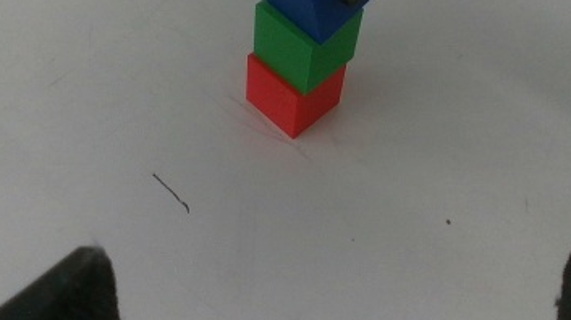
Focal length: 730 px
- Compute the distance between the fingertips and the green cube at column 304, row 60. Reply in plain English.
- The green cube at column 304, row 60 sits 34.2 cm from the gripper's fingertips.
